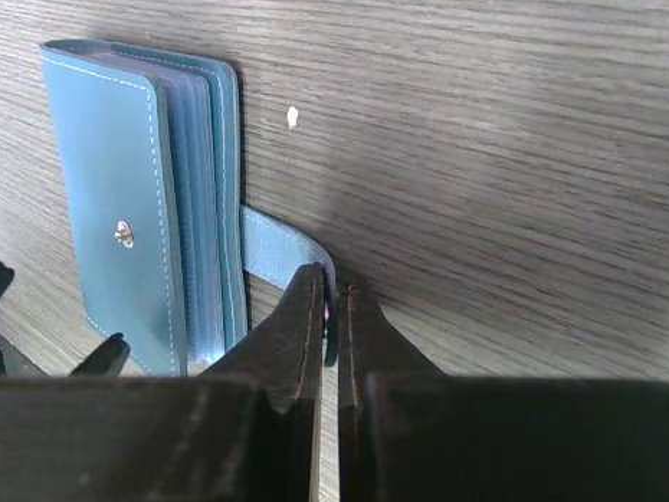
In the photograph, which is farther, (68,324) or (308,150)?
(68,324)

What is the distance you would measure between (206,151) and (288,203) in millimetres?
26

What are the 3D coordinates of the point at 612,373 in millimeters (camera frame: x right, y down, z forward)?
(57, 25, 115)

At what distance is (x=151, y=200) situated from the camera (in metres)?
0.156

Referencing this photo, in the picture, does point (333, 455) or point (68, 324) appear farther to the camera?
point (68, 324)

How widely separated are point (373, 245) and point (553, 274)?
0.148ft

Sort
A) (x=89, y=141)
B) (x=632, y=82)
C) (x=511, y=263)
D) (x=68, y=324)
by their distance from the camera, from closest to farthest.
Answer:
1. (x=632, y=82)
2. (x=511, y=263)
3. (x=89, y=141)
4. (x=68, y=324)

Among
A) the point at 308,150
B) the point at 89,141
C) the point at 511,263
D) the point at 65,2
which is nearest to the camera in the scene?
the point at 511,263

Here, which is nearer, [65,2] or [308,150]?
[308,150]

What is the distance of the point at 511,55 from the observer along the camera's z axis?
4.11 inches

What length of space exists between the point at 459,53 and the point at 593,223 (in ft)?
0.139

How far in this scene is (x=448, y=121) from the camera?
118 mm

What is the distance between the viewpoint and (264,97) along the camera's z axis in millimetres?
149

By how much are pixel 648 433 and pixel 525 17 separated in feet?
0.289

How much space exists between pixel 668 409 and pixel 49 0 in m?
0.227

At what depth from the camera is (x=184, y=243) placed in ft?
0.540

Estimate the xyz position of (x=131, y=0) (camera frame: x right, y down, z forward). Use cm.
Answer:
(-6.2, -7.7, 16.9)

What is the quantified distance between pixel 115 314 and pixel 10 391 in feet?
0.568

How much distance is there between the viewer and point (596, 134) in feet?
0.329

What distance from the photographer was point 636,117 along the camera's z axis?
95mm

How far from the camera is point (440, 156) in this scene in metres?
0.122

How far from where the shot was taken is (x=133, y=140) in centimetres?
15.2

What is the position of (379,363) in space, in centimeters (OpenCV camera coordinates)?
(0.7, 1.7, 8.6)
